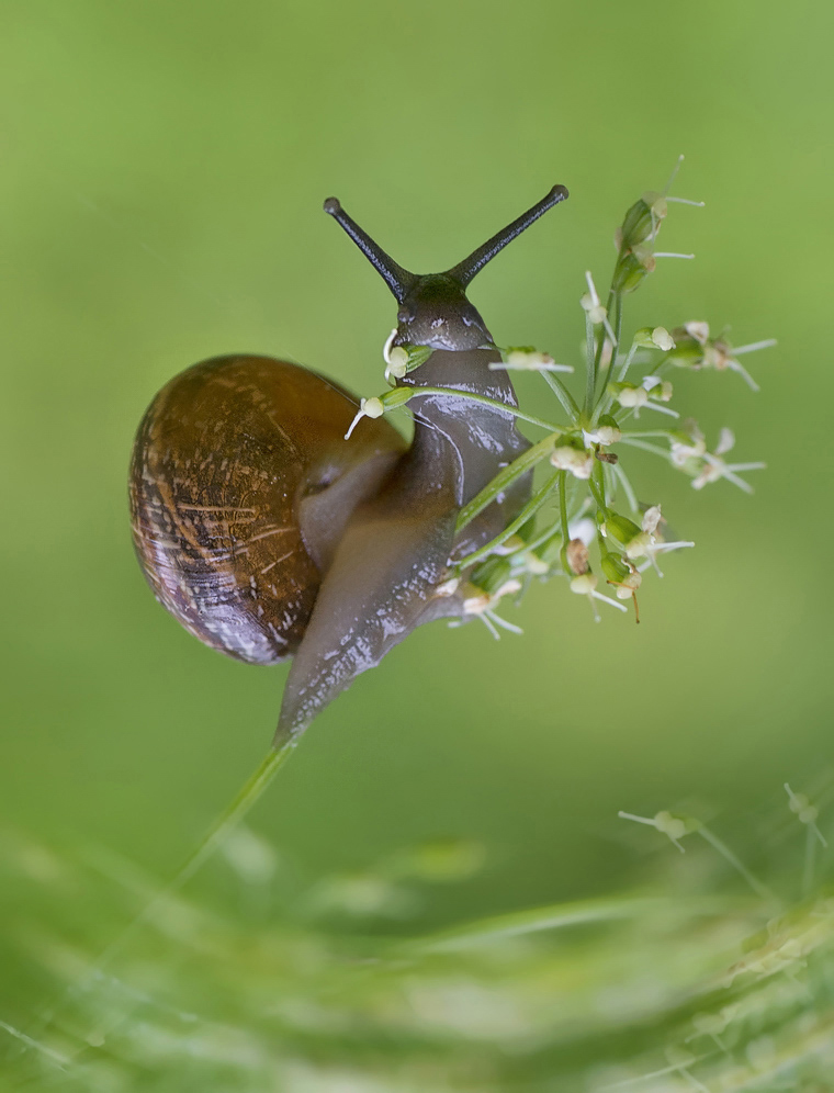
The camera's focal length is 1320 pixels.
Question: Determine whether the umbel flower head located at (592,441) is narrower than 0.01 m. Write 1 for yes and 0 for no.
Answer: 0

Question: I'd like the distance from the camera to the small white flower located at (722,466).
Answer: Looks like 7.7 cm.

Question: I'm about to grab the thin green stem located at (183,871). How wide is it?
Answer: roughly 0.1 cm

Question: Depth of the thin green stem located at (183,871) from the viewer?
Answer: That's 8.9 cm.

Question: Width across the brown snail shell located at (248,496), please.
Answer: Around 1.7 cm across.

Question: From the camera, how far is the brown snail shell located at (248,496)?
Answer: 7.7 cm, roughly.

